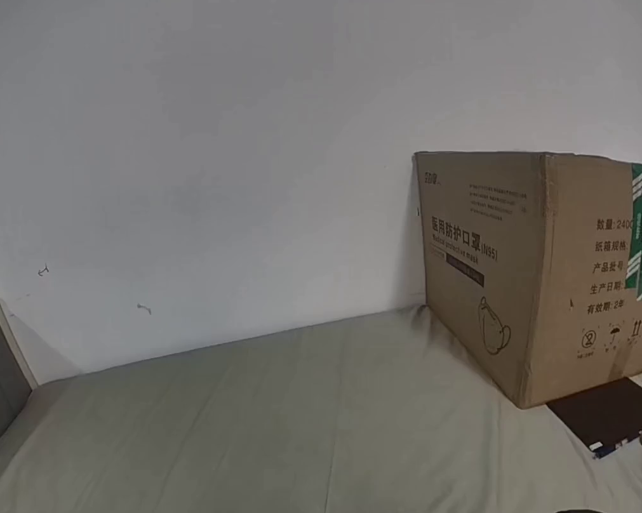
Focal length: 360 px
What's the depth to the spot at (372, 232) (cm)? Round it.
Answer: about 113 cm
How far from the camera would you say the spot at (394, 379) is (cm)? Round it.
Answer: about 78 cm
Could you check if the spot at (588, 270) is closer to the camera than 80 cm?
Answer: yes
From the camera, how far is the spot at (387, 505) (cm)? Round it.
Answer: about 45 cm
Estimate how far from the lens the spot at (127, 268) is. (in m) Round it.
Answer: about 1.06 m
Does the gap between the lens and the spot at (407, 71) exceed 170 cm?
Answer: no
